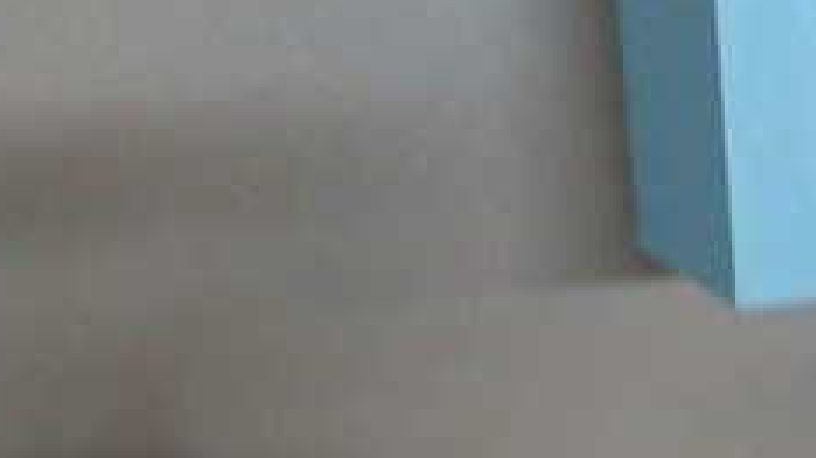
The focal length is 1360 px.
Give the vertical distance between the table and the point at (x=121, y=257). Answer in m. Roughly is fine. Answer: Measured up from the table, the point at (x=121, y=257) is at 0.00 m.
